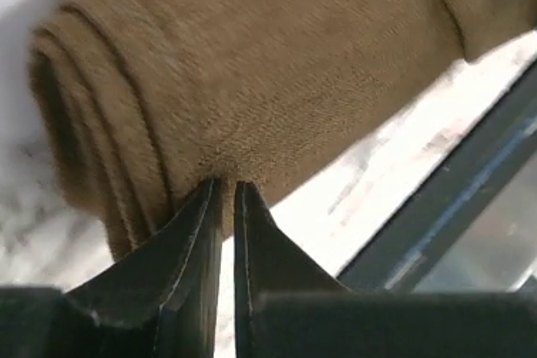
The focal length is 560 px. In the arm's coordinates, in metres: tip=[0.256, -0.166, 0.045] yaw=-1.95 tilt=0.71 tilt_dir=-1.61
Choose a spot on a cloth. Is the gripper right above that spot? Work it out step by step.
Cloth: pixel (242, 62)
Going straight down, the gripper lands at: (167, 137)
Error right in the image ≈ 0.008 m
Error up in the image ≈ 0.036 m
Image right, in the arm's axes = (cos(yaw), sin(yaw)) = (cos(-1.95), sin(-1.95)) = (-0.370, -0.929)
Image up, in the arm's axes = (-sin(yaw), cos(yaw)) = (0.929, -0.370)
Move = error right × image right + error up × image up = 0.008 × (-0.370, -0.929) + 0.036 × (0.929, -0.370) = (0.030, -0.021) m
Goal = tip + move = (0.256, -0.166) + (0.030, -0.021) = (0.286, -0.187) m
Distance to move = √(0.030² + (-0.021)²) = 0.037 m
Lined up (within 0.02 m)? 0.037 ≥ 0.02, so no
